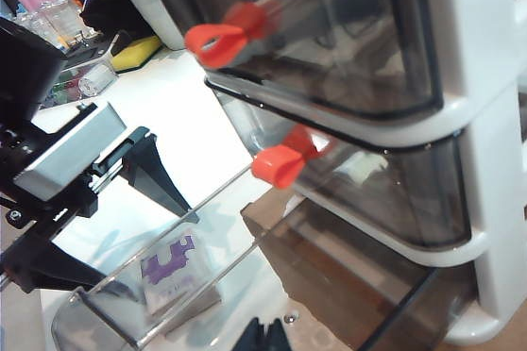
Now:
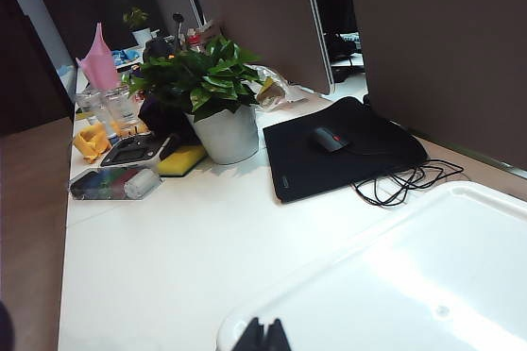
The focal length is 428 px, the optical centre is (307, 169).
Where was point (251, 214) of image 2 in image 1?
hidden
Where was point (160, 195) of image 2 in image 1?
[118, 87]
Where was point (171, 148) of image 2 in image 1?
[122, 44]
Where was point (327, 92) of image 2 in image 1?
out of view
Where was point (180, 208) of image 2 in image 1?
[142, 92]
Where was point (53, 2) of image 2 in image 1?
out of view
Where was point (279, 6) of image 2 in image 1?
out of view
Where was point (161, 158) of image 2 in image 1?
[114, 54]
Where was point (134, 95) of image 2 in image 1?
[74, 5]
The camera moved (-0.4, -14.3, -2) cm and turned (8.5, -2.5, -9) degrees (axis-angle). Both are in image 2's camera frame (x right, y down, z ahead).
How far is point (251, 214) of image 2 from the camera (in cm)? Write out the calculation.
Same point in image 1: hidden, so can't triangulate
Estimated depth ≈ 76.5 cm
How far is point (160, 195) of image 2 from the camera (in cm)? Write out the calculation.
Same point in image 1: (118, 87)
Lens distortion: small
With the camera's turn undone = (118, 87) rotated by (-8.5, 2.5, 9) degrees = (153, 126)
Parallax in y = 126 - 195 = -69 px
Pixels from centre = 126 - 169 = -43 px
Depth = (focal length × move down - pixels from centre × move ahead) / parallax = (428 × (-14.3) - (-43) × (-2)) / (-69) = (-6120.4 - 86) / (-69) = -6206.4 / (-69) = 89.9 cm
